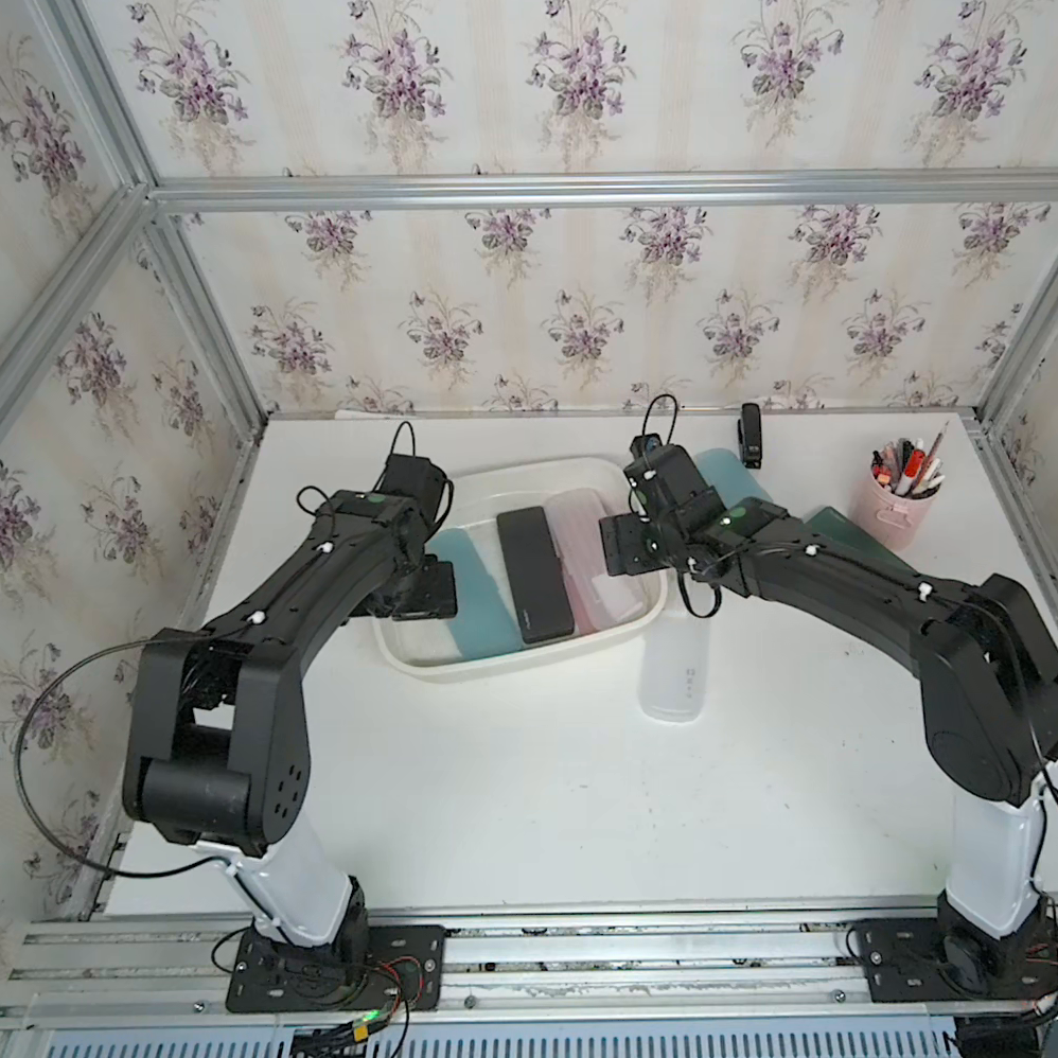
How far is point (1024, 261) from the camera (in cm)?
107.1
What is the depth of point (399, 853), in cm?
95.5
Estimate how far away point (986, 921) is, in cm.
63.0
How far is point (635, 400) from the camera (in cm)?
125.8
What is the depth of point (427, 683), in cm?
92.4
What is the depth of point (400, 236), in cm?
103.5
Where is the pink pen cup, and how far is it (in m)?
(904, 477), 1.011 m
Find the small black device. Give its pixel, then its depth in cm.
(751, 429), 118.4 cm
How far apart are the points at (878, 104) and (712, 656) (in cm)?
69.5
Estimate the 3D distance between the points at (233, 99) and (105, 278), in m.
0.253
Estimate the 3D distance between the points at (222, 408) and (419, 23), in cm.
64.1
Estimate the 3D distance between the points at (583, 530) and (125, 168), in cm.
70.0
